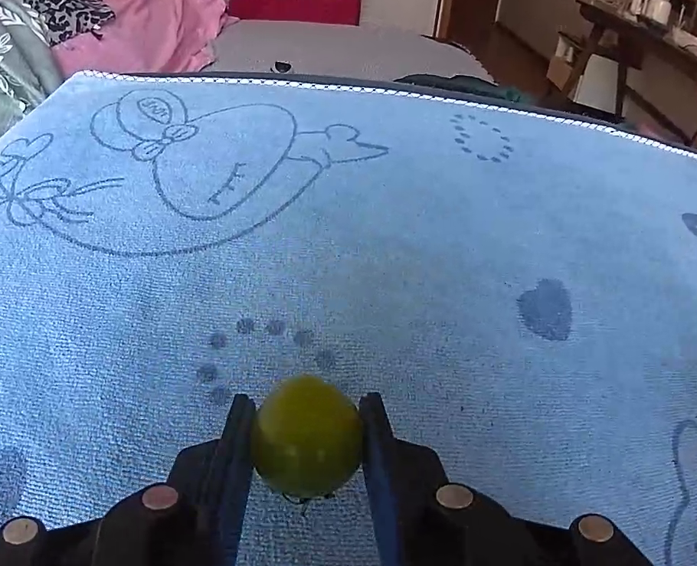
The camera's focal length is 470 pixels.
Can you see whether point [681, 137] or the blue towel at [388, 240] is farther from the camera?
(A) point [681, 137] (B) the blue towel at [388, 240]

(A) point [681, 137]

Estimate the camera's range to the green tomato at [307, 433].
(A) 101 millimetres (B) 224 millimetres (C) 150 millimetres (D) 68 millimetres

(A) 101 millimetres

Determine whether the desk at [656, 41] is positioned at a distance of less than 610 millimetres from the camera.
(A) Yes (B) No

(B) No

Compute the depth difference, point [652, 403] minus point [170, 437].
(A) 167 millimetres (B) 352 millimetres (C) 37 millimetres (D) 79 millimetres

(C) 37 millimetres

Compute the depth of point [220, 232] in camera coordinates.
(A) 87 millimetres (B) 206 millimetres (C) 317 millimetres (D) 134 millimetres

(B) 206 millimetres

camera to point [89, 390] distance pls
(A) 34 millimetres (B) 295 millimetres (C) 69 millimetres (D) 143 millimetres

(D) 143 millimetres

